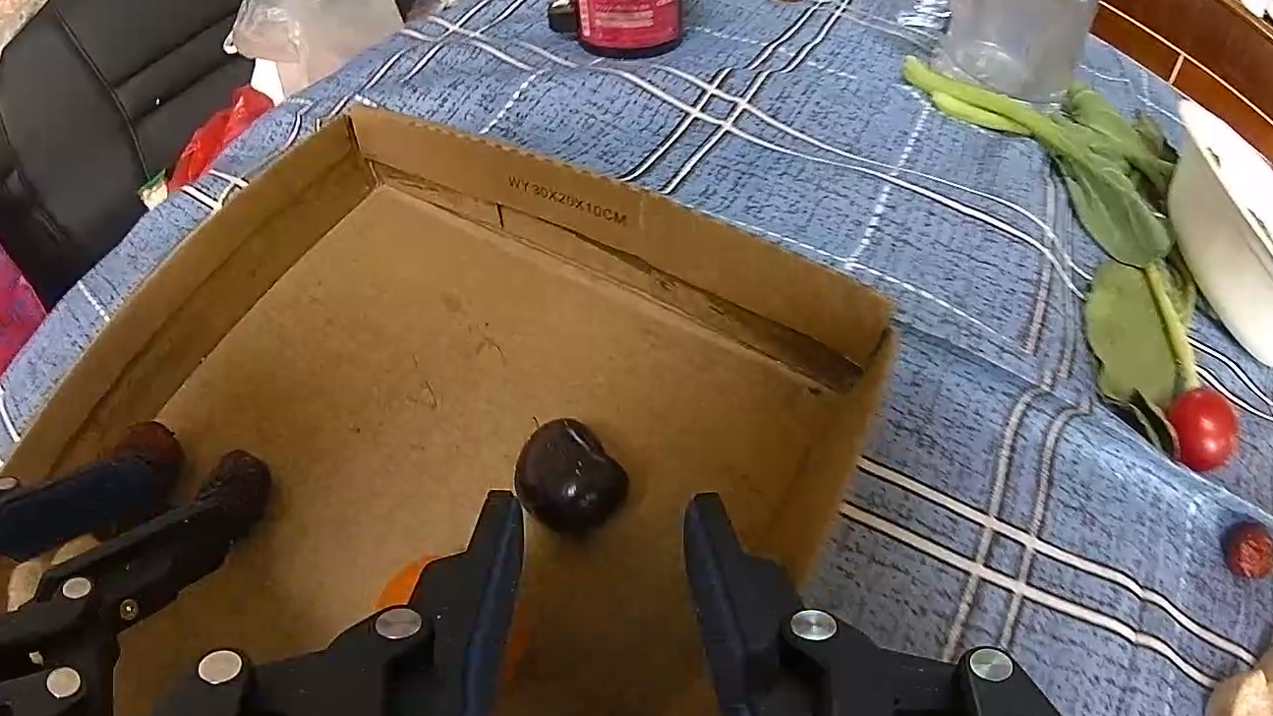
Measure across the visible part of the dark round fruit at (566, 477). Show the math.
Actual size ≈ 2.6 cm
Opposite edges: (529, 440), (607, 518)
Size in pixels = √((607 − 529)² + (518 − 440)²) = 110 px
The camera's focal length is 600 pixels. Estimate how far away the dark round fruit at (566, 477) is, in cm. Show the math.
Depth = focal length × actual size ÷ size in pixels = 600 × 2.6 ÷ 110 = 14.2 cm
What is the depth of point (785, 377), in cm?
16.7
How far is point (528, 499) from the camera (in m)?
0.140
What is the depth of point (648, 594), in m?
0.137
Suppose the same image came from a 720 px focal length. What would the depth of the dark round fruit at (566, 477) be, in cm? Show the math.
Depth = focal length × actual size ÷ size in pixels = 720 × 2.6 ÷ 110 = 17.0 cm
